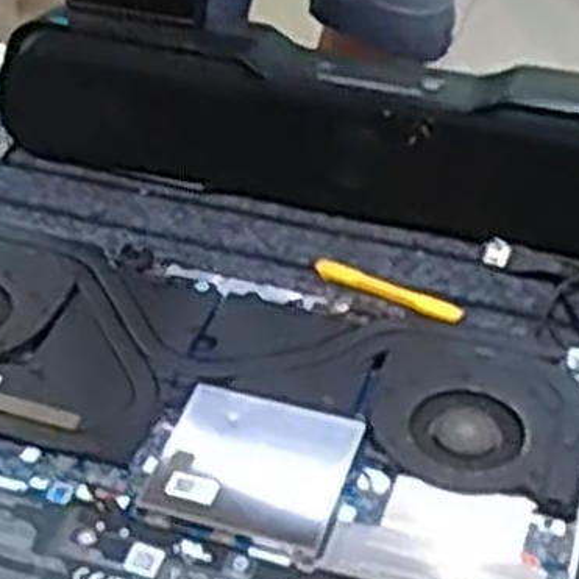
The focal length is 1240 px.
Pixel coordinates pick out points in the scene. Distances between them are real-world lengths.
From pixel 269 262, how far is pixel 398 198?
88 mm

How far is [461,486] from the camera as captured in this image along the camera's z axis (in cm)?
52.4

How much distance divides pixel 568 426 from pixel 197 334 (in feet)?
0.569

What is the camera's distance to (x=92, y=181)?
0.728m

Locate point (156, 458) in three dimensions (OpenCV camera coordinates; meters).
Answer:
(-0.057, 0.073, 0.531)

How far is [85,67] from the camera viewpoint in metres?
0.694

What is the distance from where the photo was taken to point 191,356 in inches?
22.71

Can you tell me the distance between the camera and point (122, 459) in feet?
1.746

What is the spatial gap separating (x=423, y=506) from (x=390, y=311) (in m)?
0.130

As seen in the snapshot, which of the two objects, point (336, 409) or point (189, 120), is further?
point (189, 120)

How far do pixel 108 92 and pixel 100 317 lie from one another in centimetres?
16.5

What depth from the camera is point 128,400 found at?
553 millimetres

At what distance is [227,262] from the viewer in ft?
2.185

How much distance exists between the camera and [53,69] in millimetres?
701

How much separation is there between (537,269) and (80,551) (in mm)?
303

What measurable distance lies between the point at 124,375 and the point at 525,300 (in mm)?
222

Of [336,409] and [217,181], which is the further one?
[217,181]

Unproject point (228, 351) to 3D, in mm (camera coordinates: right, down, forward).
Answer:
(-29, 29, 583)

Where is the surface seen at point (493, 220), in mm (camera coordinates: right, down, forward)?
(117, -39, 733)

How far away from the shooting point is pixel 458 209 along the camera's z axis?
0.722 metres
